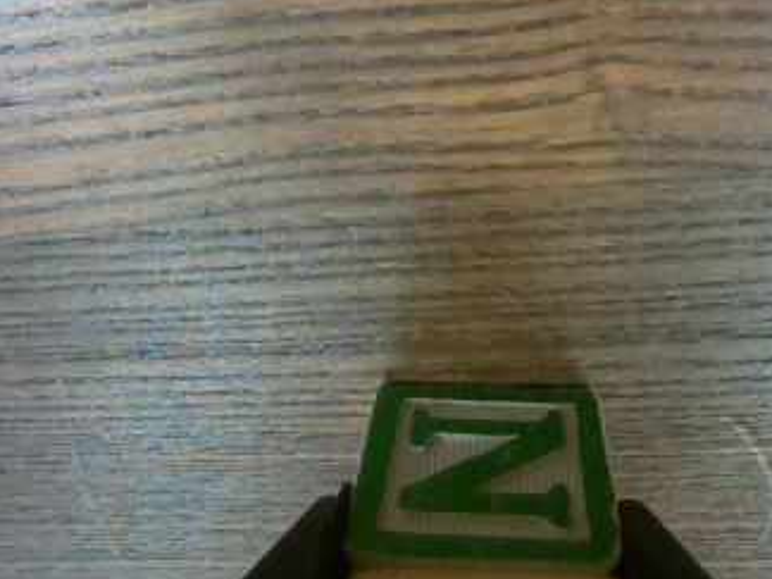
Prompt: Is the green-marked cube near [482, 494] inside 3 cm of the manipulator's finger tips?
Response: Yes.

